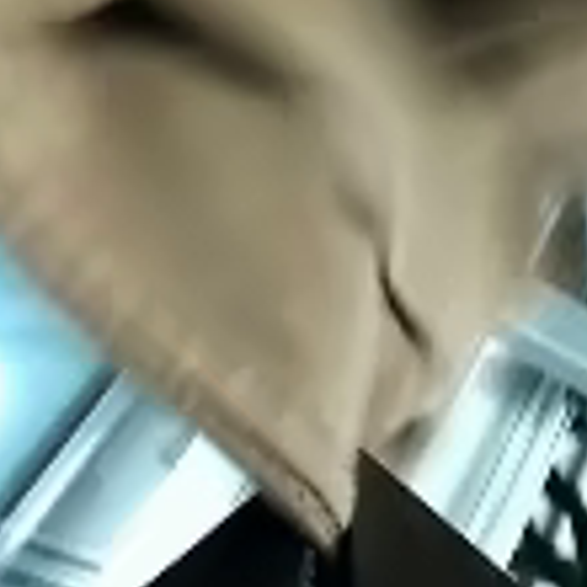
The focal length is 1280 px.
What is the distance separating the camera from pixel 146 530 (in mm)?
377

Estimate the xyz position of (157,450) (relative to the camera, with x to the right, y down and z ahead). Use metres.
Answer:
(-0.040, 0.046, 0.376)

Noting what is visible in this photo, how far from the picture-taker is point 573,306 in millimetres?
536

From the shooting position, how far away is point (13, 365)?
31.5cm

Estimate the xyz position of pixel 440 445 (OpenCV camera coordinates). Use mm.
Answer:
(64, 67, 561)

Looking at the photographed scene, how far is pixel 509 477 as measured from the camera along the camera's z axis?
632 millimetres

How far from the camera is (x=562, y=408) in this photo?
2.197ft

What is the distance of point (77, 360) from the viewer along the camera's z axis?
33.5 centimetres

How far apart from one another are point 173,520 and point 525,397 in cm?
30.4

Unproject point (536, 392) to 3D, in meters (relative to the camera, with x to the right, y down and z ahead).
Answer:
(0.126, 0.051, 0.660)

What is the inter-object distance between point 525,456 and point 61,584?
34.8 cm

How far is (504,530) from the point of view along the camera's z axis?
2.024 ft

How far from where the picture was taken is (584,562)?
73.8cm

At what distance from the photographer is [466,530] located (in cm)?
60.4
